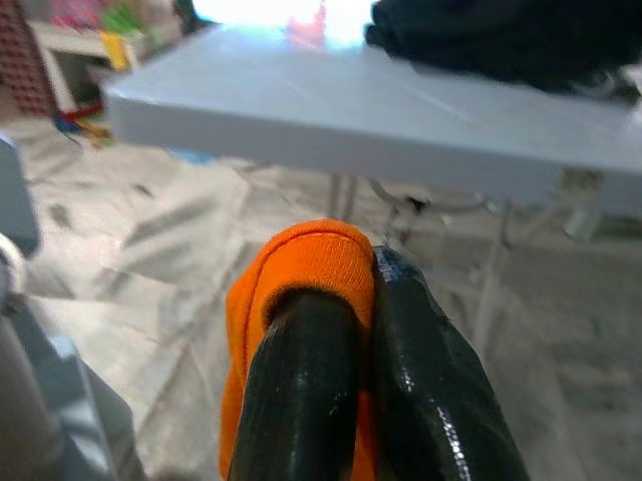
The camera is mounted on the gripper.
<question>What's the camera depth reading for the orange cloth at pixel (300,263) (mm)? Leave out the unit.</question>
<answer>72</answer>
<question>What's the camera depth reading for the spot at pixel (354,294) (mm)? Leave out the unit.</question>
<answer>69</answer>
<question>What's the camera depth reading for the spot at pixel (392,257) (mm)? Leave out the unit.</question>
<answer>79</answer>
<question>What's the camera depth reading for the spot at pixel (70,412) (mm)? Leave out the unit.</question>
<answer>598</answer>
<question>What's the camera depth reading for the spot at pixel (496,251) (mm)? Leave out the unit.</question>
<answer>851</answer>
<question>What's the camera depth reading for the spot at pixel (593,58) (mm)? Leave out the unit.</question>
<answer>418</answer>
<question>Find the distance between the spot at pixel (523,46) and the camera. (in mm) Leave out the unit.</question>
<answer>426</answer>
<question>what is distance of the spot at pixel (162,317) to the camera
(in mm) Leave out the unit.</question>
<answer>1097</answer>
